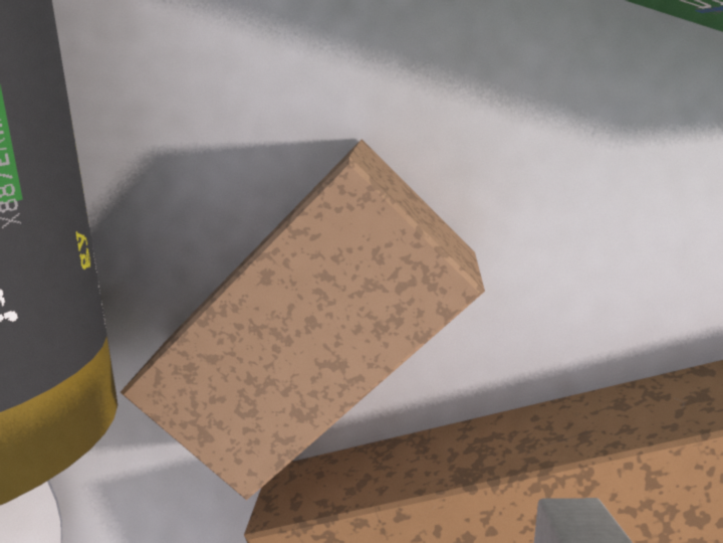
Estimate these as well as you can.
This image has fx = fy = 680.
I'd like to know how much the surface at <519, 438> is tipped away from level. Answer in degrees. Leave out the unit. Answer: 90
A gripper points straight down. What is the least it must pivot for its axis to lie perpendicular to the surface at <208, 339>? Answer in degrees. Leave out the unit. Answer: 0
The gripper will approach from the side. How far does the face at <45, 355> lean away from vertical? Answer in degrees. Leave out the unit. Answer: 19
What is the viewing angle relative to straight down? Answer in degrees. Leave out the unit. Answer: 19
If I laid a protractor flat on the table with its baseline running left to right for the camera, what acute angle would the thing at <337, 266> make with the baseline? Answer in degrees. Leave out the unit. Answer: 46
